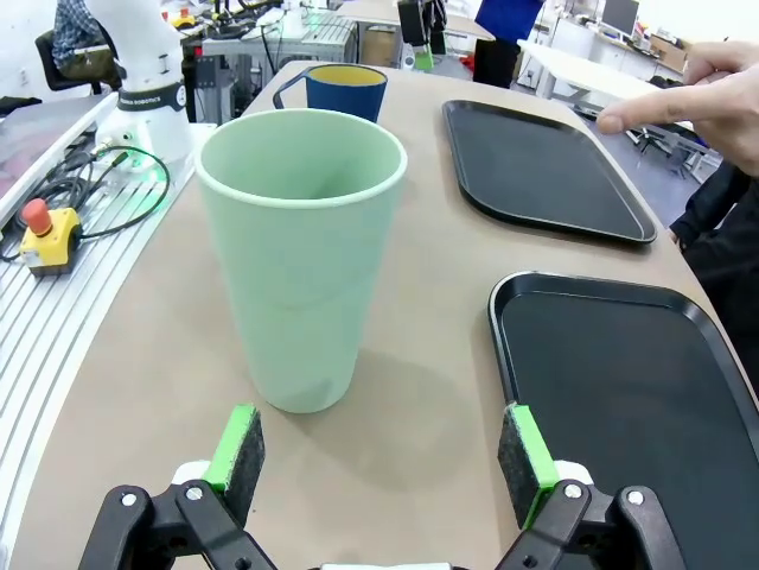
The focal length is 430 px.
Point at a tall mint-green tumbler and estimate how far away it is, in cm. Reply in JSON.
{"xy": [301, 270], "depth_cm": 16.2}
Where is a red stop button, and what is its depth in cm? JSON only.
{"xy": [39, 219], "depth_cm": 42.9}
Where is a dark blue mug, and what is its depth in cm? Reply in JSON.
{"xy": [336, 90], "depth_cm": 35.2}
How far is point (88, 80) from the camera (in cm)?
164.5
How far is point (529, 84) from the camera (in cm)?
392.7
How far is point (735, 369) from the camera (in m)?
0.309
